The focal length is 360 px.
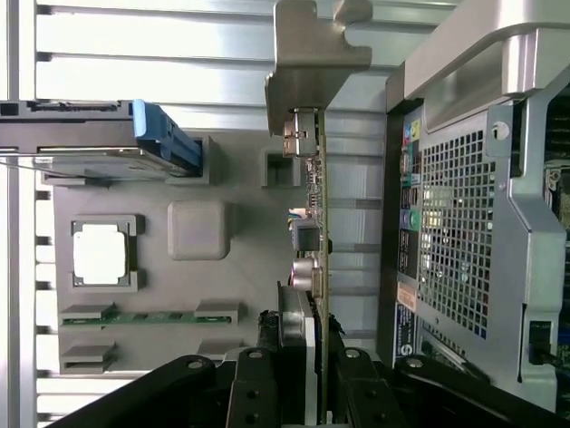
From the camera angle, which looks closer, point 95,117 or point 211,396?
point 211,396

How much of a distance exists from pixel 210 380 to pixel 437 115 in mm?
233

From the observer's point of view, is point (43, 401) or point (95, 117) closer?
point (95, 117)

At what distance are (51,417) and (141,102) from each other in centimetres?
32.5

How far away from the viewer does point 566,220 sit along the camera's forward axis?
0.31 metres

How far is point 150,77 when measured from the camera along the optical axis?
0.31 meters

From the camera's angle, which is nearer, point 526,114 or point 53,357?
point 526,114

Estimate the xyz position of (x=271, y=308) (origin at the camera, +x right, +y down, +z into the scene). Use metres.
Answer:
(-0.012, 0.084, 0.315)

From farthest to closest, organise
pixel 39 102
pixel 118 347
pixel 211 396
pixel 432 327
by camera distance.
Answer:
1. pixel 118 347
2. pixel 432 327
3. pixel 39 102
4. pixel 211 396

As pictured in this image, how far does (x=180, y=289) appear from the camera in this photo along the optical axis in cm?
31.1

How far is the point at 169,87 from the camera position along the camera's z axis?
31.3 centimetres

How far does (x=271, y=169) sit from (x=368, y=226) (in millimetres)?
103

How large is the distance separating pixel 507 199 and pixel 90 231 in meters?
0.29

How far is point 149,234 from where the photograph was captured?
0.31 meters

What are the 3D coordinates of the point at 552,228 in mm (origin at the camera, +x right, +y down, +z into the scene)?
(118, 7, 156)

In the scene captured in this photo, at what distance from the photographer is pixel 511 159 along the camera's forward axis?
17.0cm

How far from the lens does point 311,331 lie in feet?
0.38

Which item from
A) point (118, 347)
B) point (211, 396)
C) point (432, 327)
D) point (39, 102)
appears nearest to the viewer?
point (211, 396)

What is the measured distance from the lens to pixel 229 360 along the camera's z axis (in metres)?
0.11

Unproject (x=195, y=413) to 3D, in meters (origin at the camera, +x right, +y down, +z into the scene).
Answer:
(-0.024, 0.054, 0.095)

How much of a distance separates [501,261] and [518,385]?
0.06m

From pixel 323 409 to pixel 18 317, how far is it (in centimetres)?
31.9

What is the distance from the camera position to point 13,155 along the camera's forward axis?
16.3 cm
